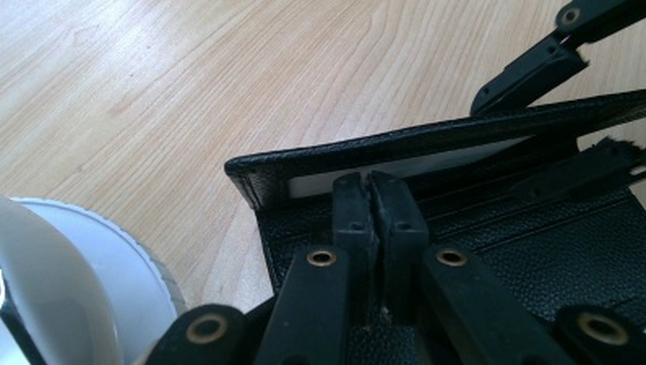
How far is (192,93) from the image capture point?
0.679 feet

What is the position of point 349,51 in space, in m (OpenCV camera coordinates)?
(0.018, -0.086, 0.229)

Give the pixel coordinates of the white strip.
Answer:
(391, 171)

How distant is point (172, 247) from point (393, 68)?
0.165 meters

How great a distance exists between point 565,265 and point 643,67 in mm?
177

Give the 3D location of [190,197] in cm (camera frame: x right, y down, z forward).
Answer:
(-6.6, 0.7, 17.8)

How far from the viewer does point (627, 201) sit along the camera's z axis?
7.16 inches

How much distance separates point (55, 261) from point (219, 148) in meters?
0.111

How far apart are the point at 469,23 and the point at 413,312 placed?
23.8 cm

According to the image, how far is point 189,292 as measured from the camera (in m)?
0.158

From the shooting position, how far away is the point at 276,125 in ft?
0.655

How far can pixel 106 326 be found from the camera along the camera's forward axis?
3.79 inches

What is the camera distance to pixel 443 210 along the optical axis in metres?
0.178

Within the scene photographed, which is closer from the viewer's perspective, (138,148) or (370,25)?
(138,148)

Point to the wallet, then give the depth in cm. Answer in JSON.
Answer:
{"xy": [505, 231], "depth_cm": 17.3}

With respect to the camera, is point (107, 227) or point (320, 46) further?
point (320, 46)

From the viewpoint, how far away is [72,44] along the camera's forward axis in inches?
8.60

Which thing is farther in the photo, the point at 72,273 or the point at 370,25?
the point at 370,25

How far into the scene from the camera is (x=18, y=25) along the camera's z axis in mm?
223
